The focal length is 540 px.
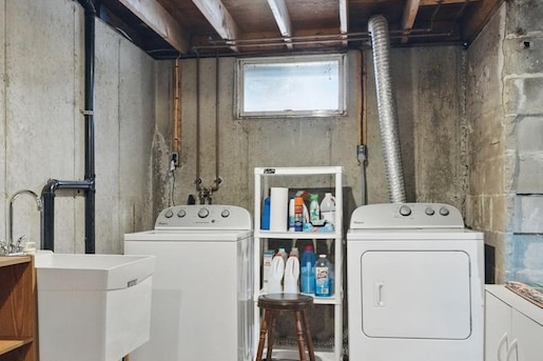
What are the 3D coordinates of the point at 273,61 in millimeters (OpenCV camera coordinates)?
(14, -911, 4183)

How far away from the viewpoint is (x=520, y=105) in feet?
9.77

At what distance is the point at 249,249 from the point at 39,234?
55.5 inches

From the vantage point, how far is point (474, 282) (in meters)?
3.14

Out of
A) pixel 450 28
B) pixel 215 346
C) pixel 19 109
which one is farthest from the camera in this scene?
pixel 450 28

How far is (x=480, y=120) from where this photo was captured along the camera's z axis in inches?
141

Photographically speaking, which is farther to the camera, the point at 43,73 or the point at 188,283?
the point at 188,283

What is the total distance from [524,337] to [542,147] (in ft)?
5.27

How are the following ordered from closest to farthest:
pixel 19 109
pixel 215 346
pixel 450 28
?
pixel 19 109 < pixel 215 346 < pixel 450 28

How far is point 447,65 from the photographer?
3.99m

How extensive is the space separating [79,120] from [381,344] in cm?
216

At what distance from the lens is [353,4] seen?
363cm

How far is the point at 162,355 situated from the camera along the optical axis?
3.21 meters

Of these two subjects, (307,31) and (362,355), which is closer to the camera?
(362,355)

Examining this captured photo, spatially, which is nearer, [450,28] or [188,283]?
[188,283]

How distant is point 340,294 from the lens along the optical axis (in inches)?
137

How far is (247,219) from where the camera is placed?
370cm

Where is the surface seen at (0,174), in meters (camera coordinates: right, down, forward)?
(-1.20, -0.03, 2.34)

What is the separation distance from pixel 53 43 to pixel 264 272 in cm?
190

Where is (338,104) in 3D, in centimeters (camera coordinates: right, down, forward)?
(50, -56, 407)

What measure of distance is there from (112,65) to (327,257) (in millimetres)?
1961

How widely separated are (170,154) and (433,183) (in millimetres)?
1985

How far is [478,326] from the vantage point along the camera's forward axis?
3.12 meters
